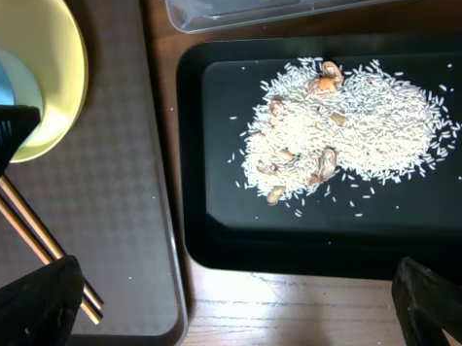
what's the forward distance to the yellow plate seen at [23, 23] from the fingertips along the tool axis Approximately 25 centimetres.
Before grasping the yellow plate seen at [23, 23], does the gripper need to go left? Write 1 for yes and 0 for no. 1
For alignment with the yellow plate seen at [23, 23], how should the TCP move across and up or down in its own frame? Left: 20 centimetres and up: 7 centimetres.
